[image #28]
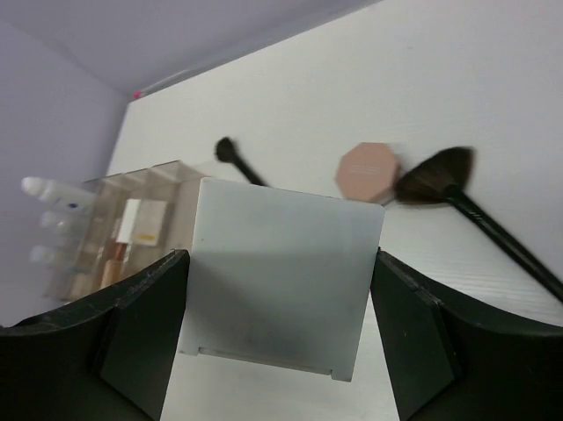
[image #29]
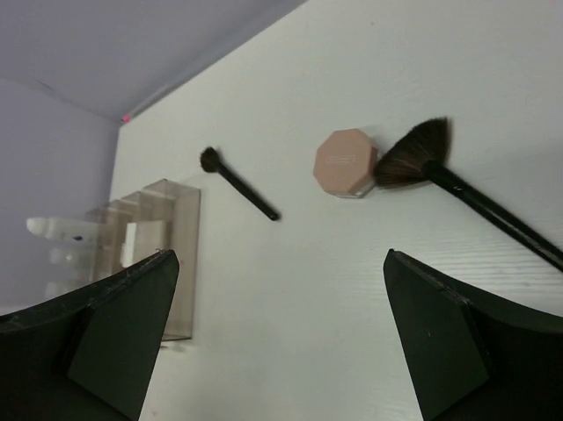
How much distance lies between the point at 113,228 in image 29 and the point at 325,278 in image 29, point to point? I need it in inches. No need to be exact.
19

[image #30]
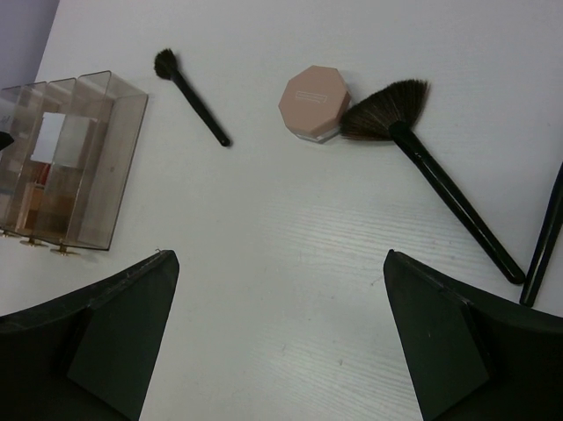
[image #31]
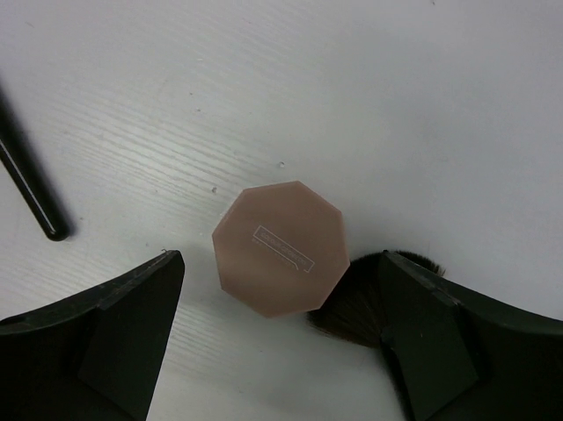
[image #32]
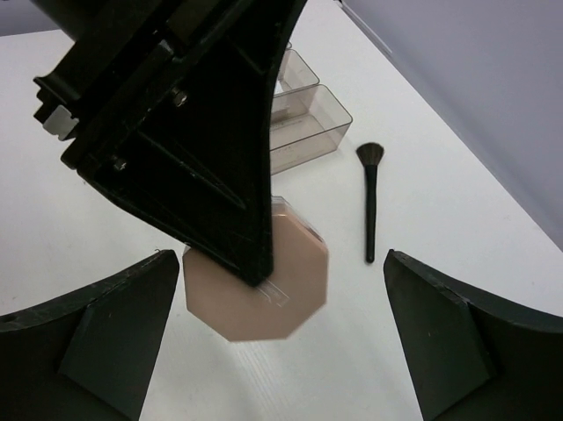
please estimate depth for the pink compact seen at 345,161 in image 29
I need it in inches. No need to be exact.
13

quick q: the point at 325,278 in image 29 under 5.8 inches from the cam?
nope

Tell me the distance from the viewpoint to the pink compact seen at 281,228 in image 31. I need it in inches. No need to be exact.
6

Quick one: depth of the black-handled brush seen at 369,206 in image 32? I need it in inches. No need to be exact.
18

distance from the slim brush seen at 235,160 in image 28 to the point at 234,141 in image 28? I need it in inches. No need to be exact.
2

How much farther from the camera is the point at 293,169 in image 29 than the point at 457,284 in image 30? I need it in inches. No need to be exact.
12

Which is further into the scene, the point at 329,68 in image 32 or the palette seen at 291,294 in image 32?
point at 329,68 in image 32

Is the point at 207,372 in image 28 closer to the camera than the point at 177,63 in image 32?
nope

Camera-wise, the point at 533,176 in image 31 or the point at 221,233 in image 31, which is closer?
point at 221,233 in image 31

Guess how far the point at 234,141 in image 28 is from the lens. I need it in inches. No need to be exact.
21

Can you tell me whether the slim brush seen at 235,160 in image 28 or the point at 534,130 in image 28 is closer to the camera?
point at 534,130 in image 28

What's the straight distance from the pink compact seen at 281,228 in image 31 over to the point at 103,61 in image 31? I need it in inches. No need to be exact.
5

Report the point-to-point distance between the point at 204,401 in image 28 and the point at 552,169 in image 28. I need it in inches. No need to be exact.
17

